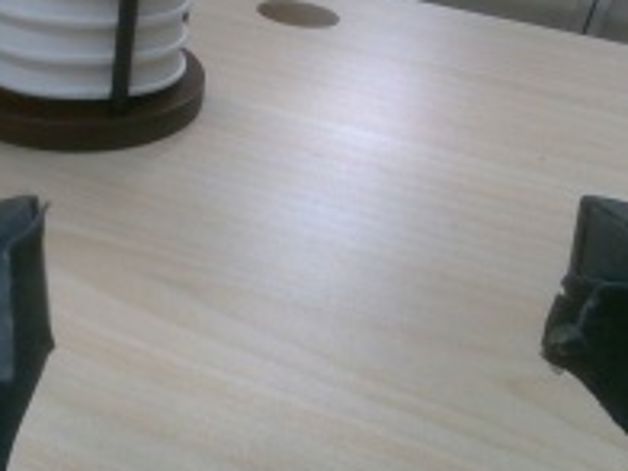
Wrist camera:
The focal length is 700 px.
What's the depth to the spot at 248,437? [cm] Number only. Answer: 16.0
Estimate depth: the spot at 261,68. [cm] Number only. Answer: 33.4
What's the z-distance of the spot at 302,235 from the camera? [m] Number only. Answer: 0.228
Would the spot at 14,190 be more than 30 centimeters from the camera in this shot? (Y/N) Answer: N
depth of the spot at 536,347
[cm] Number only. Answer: 20.3
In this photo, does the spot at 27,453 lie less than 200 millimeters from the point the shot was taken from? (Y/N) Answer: Y
